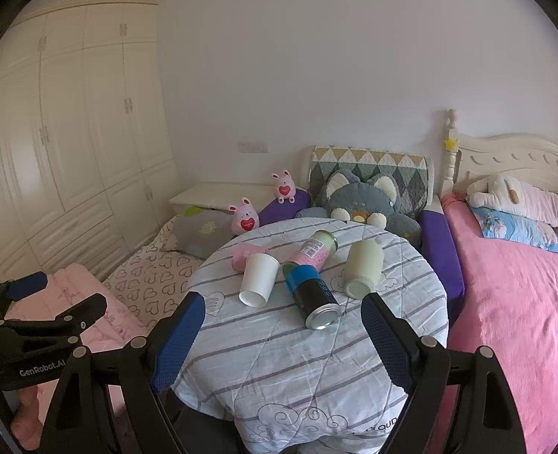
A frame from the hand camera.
Query: Please determine whether pixel x=371, y=352 is closer to the camera than pixel x=408, y=115. Return a boolean.
Result: True
Query: Determine whether pixel x=204, y=416 or pixel x=142, y=175 is closer to the camera.
Result: Closer: pixel x=204, y=416
Query: What's the z-distance of pixel x=96, y=312 from the camera?
Result: Approximately 12.2 cm.
Query: Which has the larger distance to the camera, pixel x=201, y=132 or pixel x=303, y=200?
Result: Pixel x=201, y=132 is the more distant one.
Query: Pixel x=303, y=200 is how far from pixel x=371, y=352?
Result: Approximately 98.7 cm.
